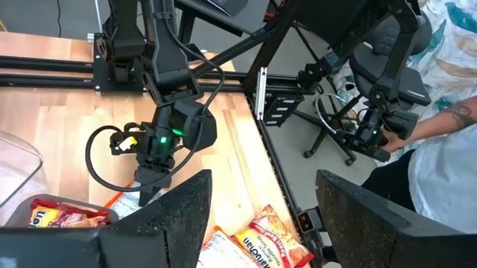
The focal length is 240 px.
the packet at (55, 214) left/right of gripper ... left
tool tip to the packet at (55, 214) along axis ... 0.199 m
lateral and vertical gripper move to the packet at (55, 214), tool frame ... left 0.289 m, down 0.178 m
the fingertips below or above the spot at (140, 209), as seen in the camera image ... above
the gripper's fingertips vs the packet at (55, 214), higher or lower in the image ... higher
